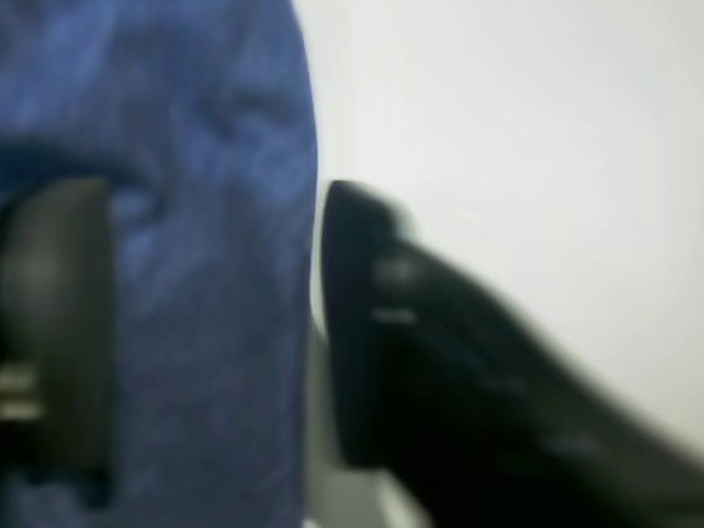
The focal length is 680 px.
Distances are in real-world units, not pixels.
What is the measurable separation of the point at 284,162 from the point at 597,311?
0.250ft

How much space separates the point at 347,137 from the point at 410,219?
0.02 m

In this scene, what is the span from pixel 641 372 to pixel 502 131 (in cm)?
5.9

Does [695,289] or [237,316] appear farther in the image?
[695,289]

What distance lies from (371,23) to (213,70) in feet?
0.15

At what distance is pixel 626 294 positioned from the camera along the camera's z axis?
0.517 feet

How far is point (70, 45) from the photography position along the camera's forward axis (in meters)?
0.12

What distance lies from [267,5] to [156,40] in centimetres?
2.3

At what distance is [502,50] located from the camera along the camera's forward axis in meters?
0.16

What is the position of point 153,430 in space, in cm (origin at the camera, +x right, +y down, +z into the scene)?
(-3.4, 2.8, 11.2)

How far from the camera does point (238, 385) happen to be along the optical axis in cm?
11.7

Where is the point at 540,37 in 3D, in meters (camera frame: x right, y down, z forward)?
(0.042, -0.052, 0.166)

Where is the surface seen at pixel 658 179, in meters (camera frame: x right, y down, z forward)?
(0.068, -0.019, 0.166)

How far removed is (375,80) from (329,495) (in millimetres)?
87

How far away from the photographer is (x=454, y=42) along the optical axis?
0.525 ft

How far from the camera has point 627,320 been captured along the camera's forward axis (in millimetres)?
156

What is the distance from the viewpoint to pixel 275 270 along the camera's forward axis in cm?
12.1

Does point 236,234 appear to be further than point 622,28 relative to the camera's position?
No

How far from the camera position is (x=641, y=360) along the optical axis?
155 millimetres

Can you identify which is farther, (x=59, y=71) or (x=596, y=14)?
(x=596, y=14)

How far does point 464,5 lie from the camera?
0.534ft
